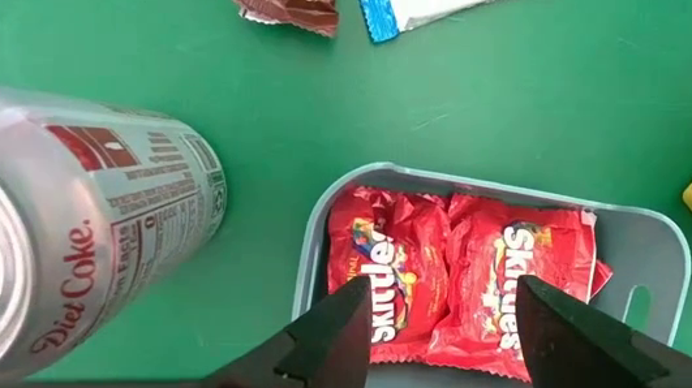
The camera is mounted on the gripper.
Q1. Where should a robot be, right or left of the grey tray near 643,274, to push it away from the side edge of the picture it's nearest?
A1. Right.

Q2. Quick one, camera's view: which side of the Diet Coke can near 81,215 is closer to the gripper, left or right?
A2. Right.

